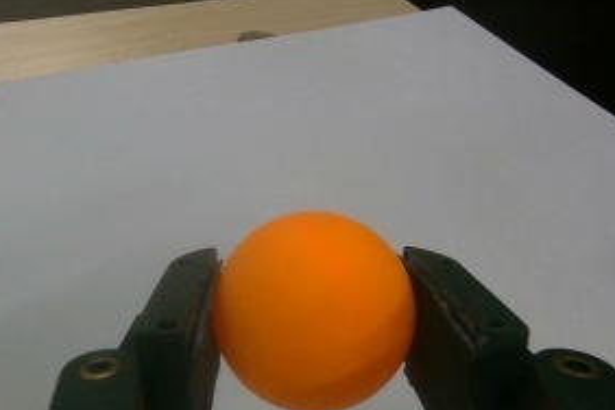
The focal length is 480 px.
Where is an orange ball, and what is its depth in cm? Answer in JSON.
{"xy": [312, 308], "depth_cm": 7.1}
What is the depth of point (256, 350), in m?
0.075
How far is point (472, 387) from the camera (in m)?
0.068
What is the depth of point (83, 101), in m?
0.291
